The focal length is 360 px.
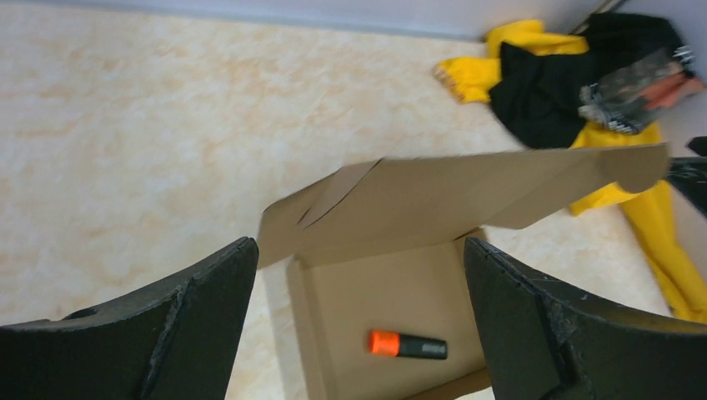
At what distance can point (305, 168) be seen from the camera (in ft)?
1.630

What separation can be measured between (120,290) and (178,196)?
0.387 ft

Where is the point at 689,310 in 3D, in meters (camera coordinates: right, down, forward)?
(0.605, 0.202, 0.652)

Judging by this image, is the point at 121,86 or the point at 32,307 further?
the point at 121,86

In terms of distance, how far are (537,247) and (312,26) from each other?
521 mm

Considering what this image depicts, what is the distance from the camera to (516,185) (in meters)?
0.321

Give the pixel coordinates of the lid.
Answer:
(467, 201)

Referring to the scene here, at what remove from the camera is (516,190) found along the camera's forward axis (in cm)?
33.8

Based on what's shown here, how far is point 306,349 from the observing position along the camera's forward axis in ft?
1.339

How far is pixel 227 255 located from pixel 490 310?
9.0cm

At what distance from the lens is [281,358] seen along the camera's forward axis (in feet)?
1.321

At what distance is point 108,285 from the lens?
14.61 inches

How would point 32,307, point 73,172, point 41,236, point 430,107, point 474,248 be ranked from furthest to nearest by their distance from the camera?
point 430,107 > point 73,172 > point 41,236 > point 32,307 > point 474,248

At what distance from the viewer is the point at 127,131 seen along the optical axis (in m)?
0.432

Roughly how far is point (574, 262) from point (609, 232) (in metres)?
0.121

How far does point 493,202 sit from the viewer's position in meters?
0.372

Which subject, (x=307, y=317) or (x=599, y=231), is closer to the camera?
(x=307, y=317)

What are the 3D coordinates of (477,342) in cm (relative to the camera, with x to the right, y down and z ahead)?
(16.2, 19.6, 49.2)
